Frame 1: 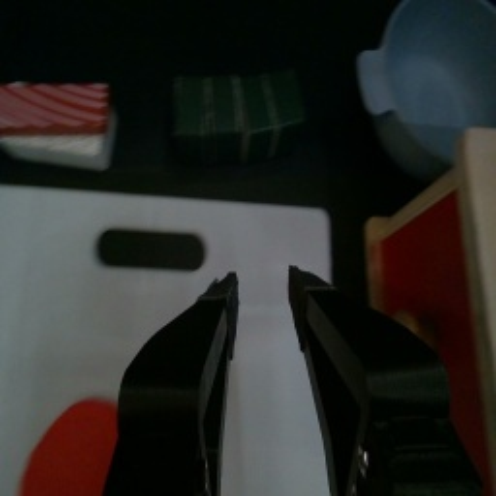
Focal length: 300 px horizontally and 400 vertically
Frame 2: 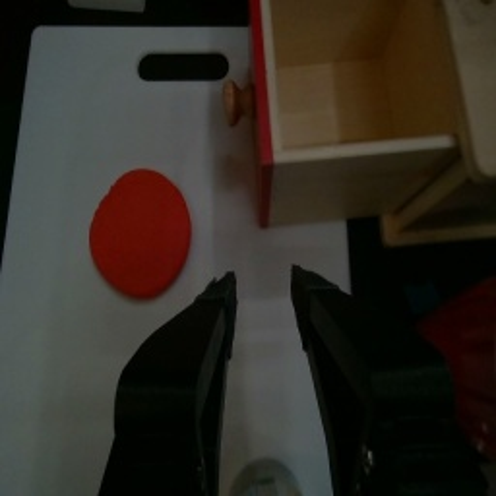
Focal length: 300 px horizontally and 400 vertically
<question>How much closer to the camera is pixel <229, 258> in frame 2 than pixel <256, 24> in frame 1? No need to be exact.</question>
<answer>64 millimeters</answer>
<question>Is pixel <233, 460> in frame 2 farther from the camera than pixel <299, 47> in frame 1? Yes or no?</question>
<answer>no</answer>
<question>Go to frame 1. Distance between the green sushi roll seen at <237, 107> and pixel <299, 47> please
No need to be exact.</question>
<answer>99 millimeters</answer>
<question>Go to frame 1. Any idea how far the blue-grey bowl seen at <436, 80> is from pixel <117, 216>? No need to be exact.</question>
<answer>293 millimeters</answer>
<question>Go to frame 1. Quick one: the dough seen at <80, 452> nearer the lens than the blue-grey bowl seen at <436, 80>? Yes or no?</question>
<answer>yes</answer>
